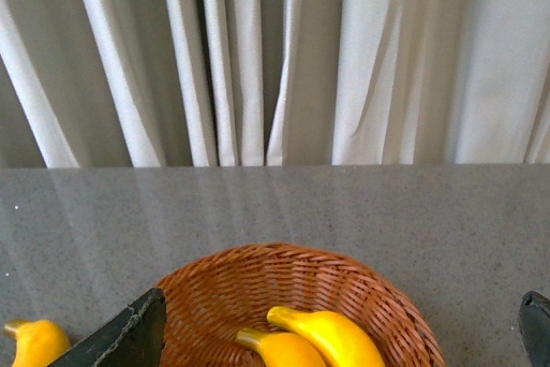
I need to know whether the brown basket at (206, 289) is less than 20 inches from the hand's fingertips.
Yes.

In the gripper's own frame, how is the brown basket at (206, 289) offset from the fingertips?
3.6 inches left, then 6.5 inches down, then 7.7 inches forward.

